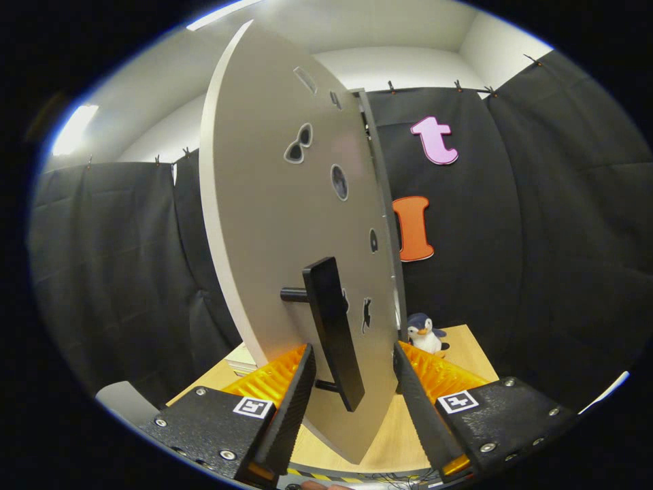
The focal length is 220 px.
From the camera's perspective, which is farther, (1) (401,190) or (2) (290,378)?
(1) (401,190)

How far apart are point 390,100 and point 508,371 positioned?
1784 mm

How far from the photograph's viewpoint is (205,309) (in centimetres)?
109.3

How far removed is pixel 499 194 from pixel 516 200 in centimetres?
9.3

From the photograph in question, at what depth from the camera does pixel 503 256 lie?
739 mm

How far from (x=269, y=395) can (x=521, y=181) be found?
44.01 inches

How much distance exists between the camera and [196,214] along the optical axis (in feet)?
3.603

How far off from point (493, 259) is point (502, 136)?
0.671m

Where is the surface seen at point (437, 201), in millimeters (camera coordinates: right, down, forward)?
(451, -209, 819)

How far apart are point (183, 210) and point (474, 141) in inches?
61.51

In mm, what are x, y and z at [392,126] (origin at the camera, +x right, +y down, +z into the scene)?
(275, -610, 833)

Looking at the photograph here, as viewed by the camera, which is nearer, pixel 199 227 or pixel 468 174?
pixel 468 174

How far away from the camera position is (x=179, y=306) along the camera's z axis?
3.272 feet

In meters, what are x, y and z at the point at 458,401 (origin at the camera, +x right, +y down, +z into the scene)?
(0.050, 0.071, 0.054)

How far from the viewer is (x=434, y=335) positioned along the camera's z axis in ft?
2.009

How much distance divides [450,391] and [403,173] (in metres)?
0.925

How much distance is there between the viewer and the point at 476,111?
0.679m

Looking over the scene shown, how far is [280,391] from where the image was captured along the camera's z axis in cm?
8.4

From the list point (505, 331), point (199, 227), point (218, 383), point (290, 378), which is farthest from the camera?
point (199, 227)

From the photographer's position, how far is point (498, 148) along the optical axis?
67.6 centimetres

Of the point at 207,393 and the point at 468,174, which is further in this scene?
the point at 468,174

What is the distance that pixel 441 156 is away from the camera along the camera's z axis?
784mm

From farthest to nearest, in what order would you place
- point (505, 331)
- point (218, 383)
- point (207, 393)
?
point (505, 331)
point (218, 383)
point (207, 393)
